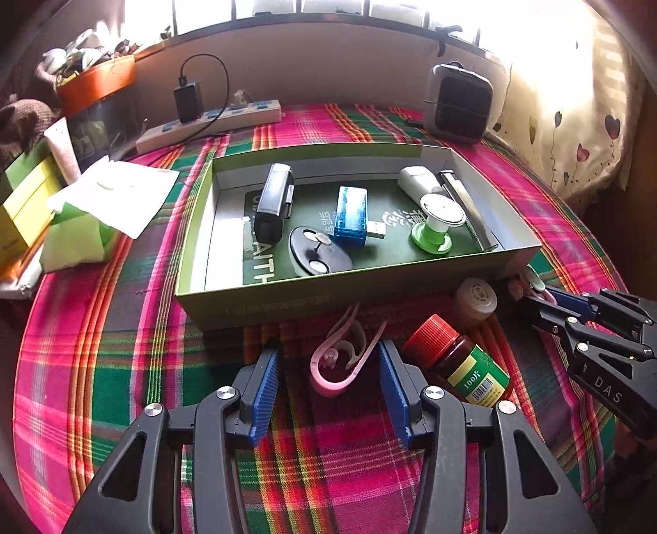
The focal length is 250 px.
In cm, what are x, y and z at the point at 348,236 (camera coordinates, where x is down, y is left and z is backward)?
(-2.8, -1.4, -16.5)

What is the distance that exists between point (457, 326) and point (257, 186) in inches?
7.89

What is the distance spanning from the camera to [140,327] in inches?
5.10

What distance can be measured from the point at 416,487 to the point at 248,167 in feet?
0.848

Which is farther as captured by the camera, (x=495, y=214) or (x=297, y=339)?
(x=495, y=214)

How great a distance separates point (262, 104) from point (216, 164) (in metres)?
0.256

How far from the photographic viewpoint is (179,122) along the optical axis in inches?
12.72

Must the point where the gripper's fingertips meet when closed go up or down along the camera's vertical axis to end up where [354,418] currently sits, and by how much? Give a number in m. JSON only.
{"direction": "down", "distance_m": 0.033}

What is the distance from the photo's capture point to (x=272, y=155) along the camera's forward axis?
7.87 inches

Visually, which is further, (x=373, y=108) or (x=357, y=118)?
(x=373, y=108)

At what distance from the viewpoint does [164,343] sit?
0.410 ft

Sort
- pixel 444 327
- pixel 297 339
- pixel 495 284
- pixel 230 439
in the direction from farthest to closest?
pixel 495 284 → pixel 297 339 → pixel 444 327 → pixel 230 439

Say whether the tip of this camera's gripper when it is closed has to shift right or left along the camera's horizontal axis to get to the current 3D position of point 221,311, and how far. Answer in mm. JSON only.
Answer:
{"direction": "left", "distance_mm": 53}

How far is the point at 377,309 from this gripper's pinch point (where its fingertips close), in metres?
0.036

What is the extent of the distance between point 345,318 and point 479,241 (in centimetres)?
12.8

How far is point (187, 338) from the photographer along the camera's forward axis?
129 millimetres

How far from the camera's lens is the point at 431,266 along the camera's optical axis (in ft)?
0.406

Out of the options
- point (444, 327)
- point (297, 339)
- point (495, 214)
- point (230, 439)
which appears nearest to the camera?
point (230, 439)

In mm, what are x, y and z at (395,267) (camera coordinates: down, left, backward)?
(-5, -32, -118)

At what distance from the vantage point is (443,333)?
0.349ft

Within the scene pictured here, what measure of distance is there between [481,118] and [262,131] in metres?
0.355

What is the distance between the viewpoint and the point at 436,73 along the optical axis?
0.269 meters

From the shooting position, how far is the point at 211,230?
0.177m

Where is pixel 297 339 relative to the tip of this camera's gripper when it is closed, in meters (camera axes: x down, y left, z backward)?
(-0.002, 0.016, -0.002)

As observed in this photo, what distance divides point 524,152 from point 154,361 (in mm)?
773

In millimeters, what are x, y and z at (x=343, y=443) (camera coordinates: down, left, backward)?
(77, -7, -101)

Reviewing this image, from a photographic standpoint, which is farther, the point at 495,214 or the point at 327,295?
the point at 495,214
